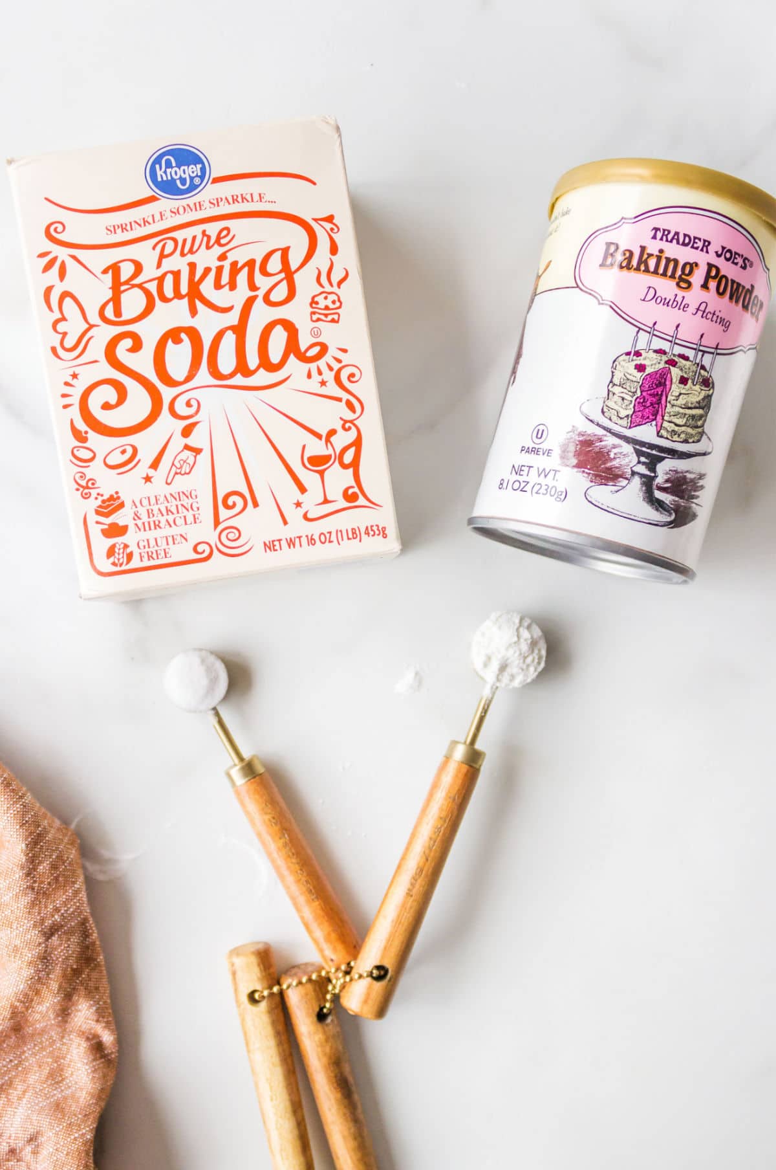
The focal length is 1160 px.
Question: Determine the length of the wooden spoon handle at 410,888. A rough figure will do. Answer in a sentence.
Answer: The estimated length of the wooden spoon handle at 410,888 is 3 inches.

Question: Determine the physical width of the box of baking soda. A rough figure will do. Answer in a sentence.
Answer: The estimated width of the box of baking soda is 3 inches.

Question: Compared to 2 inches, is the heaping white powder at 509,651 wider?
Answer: no

